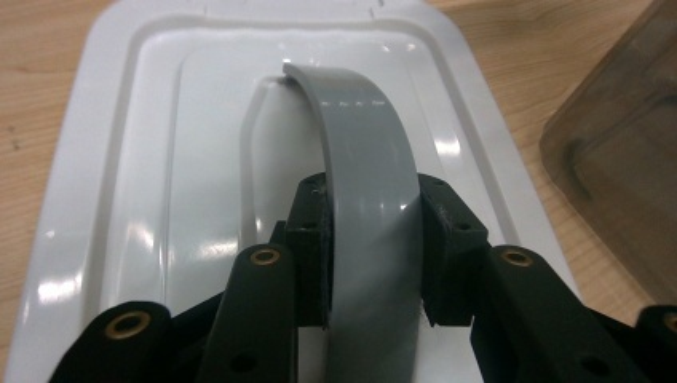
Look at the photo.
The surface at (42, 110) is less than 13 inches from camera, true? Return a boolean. True
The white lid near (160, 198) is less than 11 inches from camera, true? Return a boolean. True
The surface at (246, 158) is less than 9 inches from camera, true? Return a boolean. True
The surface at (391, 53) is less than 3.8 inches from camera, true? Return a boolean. False
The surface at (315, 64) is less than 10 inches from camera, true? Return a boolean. True
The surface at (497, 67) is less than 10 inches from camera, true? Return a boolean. True
